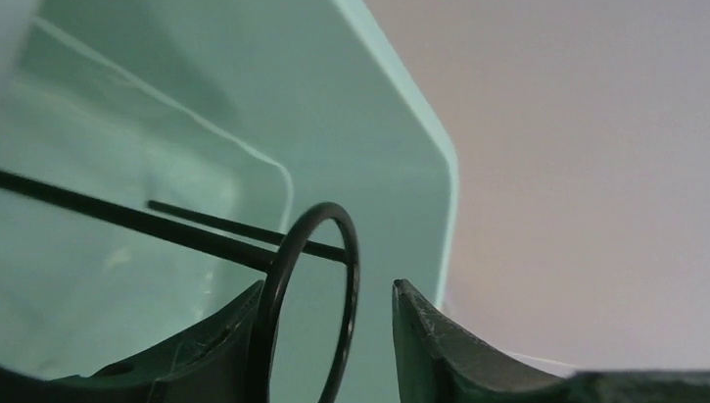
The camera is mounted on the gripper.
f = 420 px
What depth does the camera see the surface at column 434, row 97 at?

39.2 cm or so.

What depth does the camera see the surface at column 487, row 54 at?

33.9 cm or so.

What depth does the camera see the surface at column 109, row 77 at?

18.0 cm or so.

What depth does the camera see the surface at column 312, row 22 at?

13.0 cm or so.

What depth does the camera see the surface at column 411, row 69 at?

37.4 cm or so.

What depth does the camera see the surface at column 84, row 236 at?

19.8 cm or so.

